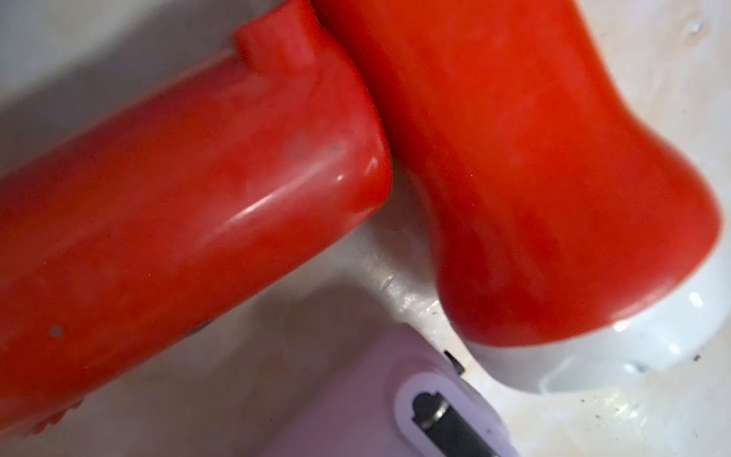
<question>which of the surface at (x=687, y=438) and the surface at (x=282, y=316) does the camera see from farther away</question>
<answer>The surface at (x=687, y=438)</answer>
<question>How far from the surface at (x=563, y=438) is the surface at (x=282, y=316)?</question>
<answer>0.092 metres</answer>
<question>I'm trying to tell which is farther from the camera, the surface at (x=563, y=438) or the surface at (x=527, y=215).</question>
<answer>The surface at (x=563, y=438)</answer>
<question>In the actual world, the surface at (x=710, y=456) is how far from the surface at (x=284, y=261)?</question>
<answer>0.161 metres</answer>
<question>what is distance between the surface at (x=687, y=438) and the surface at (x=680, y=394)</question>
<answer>0.016 metres</answer>
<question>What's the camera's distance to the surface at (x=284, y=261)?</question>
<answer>0.069 metres</answer>
